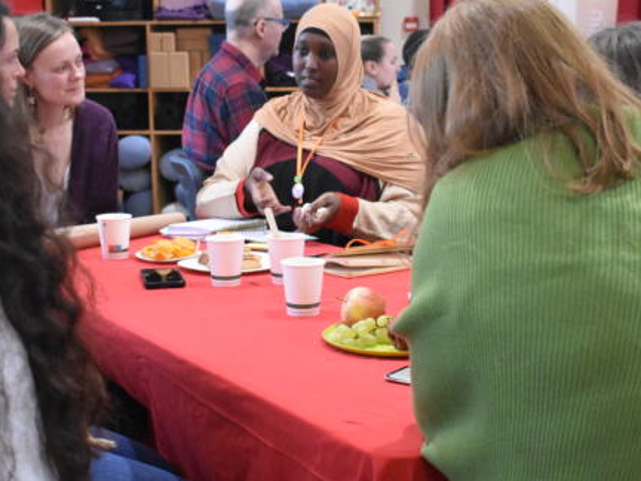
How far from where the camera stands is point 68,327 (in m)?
0.97

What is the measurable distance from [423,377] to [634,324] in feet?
0.87

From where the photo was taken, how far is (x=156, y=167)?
674 centimetres

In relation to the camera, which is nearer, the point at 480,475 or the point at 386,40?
the point at 480,475

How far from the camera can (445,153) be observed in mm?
1382

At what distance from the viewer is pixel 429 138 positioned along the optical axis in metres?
1.45

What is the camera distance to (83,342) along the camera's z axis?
3.33 feet

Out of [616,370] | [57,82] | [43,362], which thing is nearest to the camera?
[43,362]

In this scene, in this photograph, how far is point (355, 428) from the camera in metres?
1.31

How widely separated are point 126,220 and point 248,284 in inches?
18.8

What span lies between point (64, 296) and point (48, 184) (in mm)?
141

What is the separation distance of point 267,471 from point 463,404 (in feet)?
1.16

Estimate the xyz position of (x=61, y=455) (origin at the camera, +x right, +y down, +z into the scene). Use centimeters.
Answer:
(-24, 20, 93)

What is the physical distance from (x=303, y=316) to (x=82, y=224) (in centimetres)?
134

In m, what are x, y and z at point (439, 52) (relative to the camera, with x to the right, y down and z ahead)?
(0.17, -0.26, 1.41)

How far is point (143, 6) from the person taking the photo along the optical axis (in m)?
6.62

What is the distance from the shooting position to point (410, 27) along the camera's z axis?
264 inches

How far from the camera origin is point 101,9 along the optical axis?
260 inches

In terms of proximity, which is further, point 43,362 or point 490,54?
point 490,54

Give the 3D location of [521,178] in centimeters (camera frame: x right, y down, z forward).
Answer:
(25, -8, 125)

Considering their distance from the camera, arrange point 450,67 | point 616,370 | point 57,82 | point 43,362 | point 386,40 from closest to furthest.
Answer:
point 43,362 → point 616,370 → point 450,67 → point 57,82 → point 386,40

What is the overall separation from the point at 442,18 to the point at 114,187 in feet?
6.88

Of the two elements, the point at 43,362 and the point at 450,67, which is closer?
the point at 43,362
